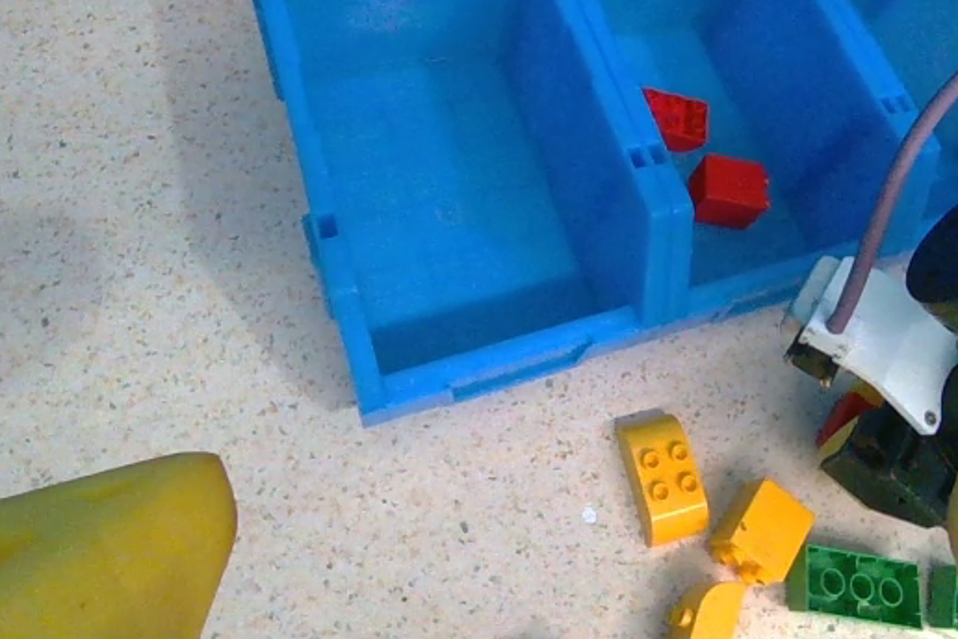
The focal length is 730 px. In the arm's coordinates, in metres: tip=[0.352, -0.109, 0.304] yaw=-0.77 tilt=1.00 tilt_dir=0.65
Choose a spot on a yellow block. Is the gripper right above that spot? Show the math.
Yellow block: pixel (760, 535)
Going straight down, the gripper lands at: (446, 589)
Offset right in the image ≈ 0.148 m
Offset up in the image ≈ 0.025 m
Image right, in the arm's axes = (cos(yaw), sin(yaw)) = (cos(-0.77), sin(-0.77)) = (0.718, -0.696)
Image up, in the arm's axes = (-sin(yaw), cos(yaw)) = (0.696, 0.718)
Move = offset right × image right + offset up × image up = 0.148 × (0.718, -0.696) + 0.025 × (0.696, 0.718) = (0.124, -0.085) m
Goal = tip + move = (0.352, -0.109) + (0.124, -0.085) = (0.476, -0.194) m
Length of the move = √(0.124² + (-0.085)²) = 0.150 m
Lined up (within 0.02 m)? 0.150 ≥ 0.02, so no
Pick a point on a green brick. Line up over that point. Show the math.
Green brick: pixel (830, 582)
Going straight down, the gripper lands at: (446, 589)
Offset right in the image ≈ 0.192 m
Offset up in the image ≈ 0.007 m
Image right, in the arm's axes = (cos(yaw), sin(yaw)) = (cos(-0.77), sin(-0.77)) = (0.718, -0.696)
Image up, in the arm's axes = (-sin(yaw), cos(yaw)) = (0.696, 0.718)
Move = offset right × image right + offset up × image up = 0.192 × (0.718, -0.696) + 0.007 × (0.696, 0.718) = (0.143, -0.129) m
Goal = tip + move = (0.352, -0.109) + (0.143, -0.129) = (0.495, -0.238) m
Length of the move = √(0.143² + (-0.129)²) = 0.193 m
Lined up to begin with (within 0.02 m)? 0.193 ≥ 0.02, so no
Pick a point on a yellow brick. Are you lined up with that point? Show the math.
Yellow brick: pixel (658, 457)
Going straight down, the gripper lands at: (446, 589)
Offset right in the image ≈ 0.100 m
Offset up in the image ≈ 0.062 m
Image right, in the arm's axes = (cos(yaw), sin(yaw)) = (cos(-0.77), sin(-0.77)) = (0.718, -0.696)
Image up, in the arm's axes = (-sin(yaw), cos(yaw)) = (0.696, 0.718)
Move = offset right × image right + offset up × image up = 0.100 × (0.718, -0.696) + 0.062 × (0.696, 0.718) = (0.115, -0.025) m
Goal = tip + move = (0.352, -0.109) + (0.115, -0.025) = (0.467, -0.134) m
Length of the move = √(0.115² + (-0.025)²) = 0.118 m
Lined up (within 0.02 m)? 0.118 ≥ 0.02, so no
